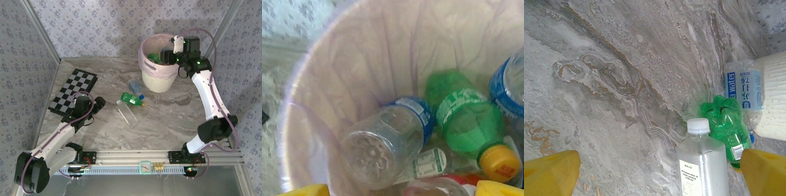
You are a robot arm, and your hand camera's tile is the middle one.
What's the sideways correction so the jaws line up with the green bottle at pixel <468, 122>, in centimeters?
Right 6.5 centimeters

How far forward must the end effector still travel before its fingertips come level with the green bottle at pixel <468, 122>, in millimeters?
152 millimeters

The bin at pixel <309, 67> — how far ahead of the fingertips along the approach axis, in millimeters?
124 millimeters

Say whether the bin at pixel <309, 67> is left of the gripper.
Yes

